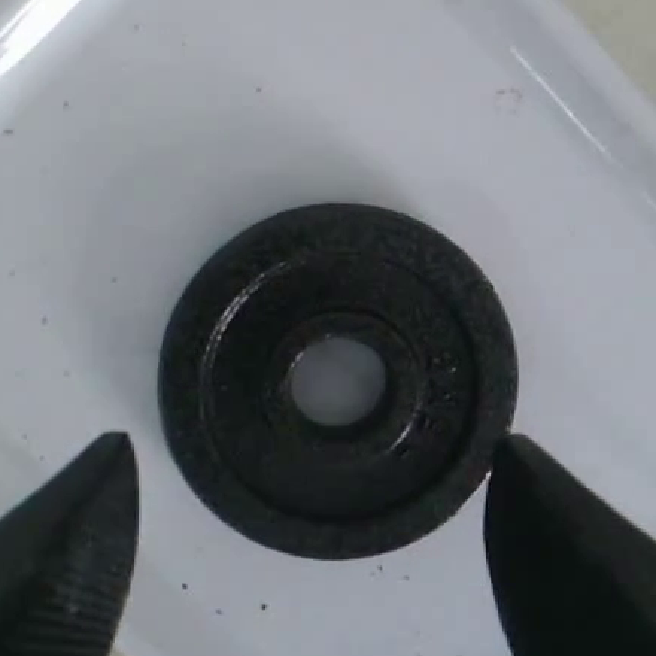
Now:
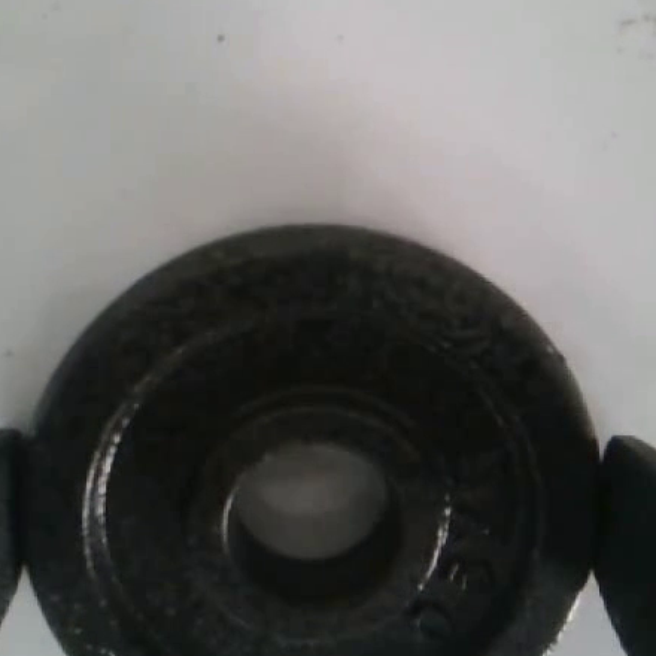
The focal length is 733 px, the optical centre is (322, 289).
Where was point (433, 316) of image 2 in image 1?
[413, 256]
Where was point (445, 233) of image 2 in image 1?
[421, 217]
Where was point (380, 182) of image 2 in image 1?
[383, 184]
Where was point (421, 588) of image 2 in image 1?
on the gripper
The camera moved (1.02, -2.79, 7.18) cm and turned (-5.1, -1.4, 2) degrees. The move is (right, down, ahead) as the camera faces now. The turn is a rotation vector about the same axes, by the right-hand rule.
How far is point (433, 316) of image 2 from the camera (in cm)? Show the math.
In image 1: (413, 256)
Lens distortion: small
Corrected for the turn = (413, 256) rotated by (5.1, 1.4, -2) degrees = (430, 186)
Disparity in y = 186 - 316 = -130 px
Pixels from centre = 186 - 289 = -103 px
Depth = (focal length * move down - pixels from centre * move ahead) / disparity = (733 * (-2.79) - (-103) * 7.18) / (-130) = (-2045.07 - (-739.54)) / (-130) = -1305.53 / (-130) = 10.0 cm
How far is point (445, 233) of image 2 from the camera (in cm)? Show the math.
In image 1: (421, 217)
Lens distortion: small
Corrected for the turn = (421, 217) rotated by (5.1, 1.4, -2) degrees = (437, 146)
Disparity in y = 146 - 233 = -87 px
Pixels from centre = 146 - 289 = -143 px
Depth = (focal length * move down - pixels from centre * move ahead) / disparity = (733 * (-2.79) - (-143) * 7.18) / (-87) = (-2045.07 - (-1026.74)) / (-87) = -1018.33 / (-87) = 11.7 cm
